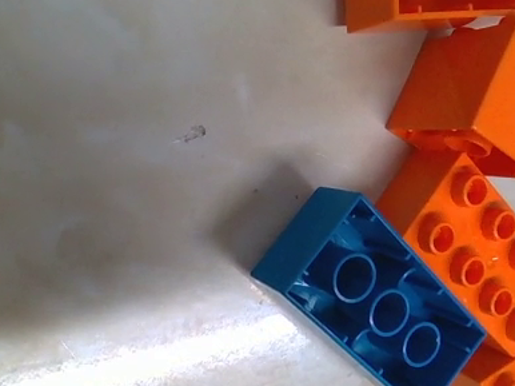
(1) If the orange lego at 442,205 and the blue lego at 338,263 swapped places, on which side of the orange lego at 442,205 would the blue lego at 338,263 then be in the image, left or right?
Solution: right
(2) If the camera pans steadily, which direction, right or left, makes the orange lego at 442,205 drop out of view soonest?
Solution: left
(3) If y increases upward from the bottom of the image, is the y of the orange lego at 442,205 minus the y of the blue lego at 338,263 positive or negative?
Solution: positive
